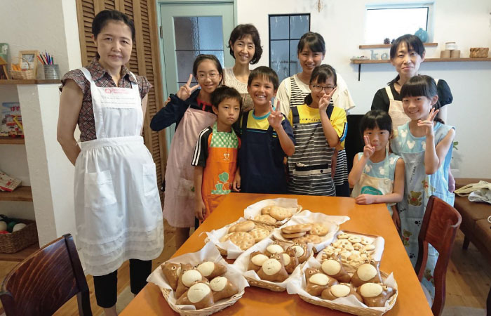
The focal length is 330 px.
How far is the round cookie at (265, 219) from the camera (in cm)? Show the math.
Edges: (254, 217), (276, 222)
Real size: about 8.8 cm
Size in the image = sqrt((276 - 254)^2 + (222 - 217)^2) = 23 px
Depth = focal length * real size / size in the image = 330 * 8.8 / 23 = 126.3 cm
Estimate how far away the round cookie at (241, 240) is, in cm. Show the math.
Edges: (229, 239), (254, 239)
Real size: about 8.7 cm
Size in the image = 254 - 229 = 25 px
Depth = focal length * real size / size in the image = 330 * 8.7 / 25 = 114.8 cm
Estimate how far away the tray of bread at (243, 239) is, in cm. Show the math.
Edges: (218, 250), (274, 227)
Real size: about 21.1 cm
Size in the image = sqrt((274 - 218)^2 + (250 - 227)^2) = 61 px
Depth = focal length * real size / size in the image = 330 * 21.1 / 61 = 114.1 cm
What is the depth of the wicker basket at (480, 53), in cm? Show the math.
Edges: (469, 52), (488, 52)
Real size: about 20.2 cm
Size in the image = 488 - 469 = 19 px
Depth = focal length * real size / size in the image = 330 * 20.2 / 19 = 350.8 cm
